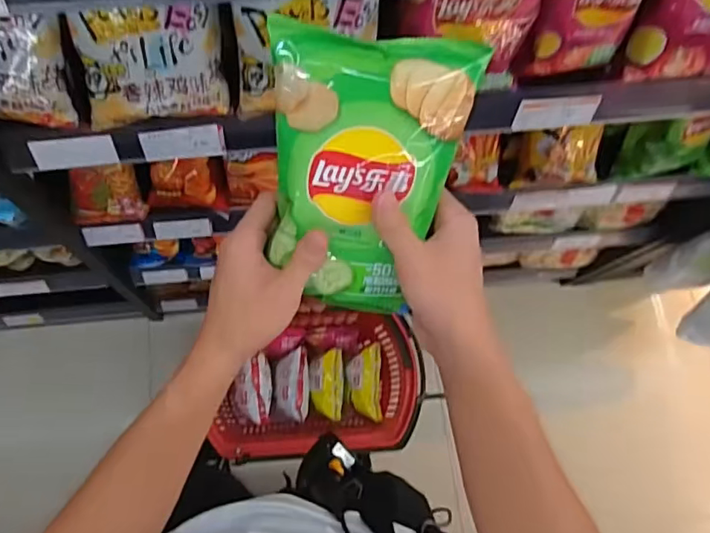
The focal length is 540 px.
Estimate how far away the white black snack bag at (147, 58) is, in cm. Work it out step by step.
Opposite edges: (77, 55), (221, 37)
Real size ≈ 15.2 cm
Apparent size = √((221 - 77)² + (55 - 37)²) = 145 px
Depth = focal length · real size / apparent size = 540 · 15.2 / 145 = 56.6 cm
